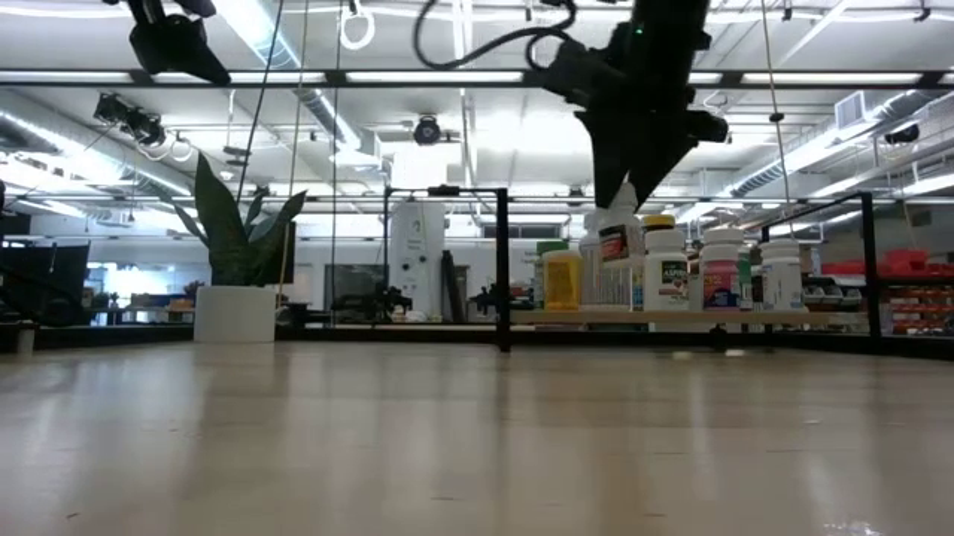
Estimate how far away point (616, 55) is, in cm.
39.4
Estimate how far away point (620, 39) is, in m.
0.394
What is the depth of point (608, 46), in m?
0.396
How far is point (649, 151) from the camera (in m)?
0.415
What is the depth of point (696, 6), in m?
0.359
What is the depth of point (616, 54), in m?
0.394
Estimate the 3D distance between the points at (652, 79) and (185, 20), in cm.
42.0
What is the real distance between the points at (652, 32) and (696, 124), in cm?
11.0
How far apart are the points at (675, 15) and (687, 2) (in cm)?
1.7
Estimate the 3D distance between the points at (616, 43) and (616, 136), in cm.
7.9
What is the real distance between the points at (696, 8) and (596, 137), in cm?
11.4
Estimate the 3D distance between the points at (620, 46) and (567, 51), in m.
0.043
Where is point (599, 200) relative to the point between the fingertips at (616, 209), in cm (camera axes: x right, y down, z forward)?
-1.7, -0.6, -1.3
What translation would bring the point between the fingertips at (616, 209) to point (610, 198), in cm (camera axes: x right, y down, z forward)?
-1.1, -0.6, -2.0
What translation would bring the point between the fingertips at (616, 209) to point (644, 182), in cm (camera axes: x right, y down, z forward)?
2.4, -2.3, -0.1
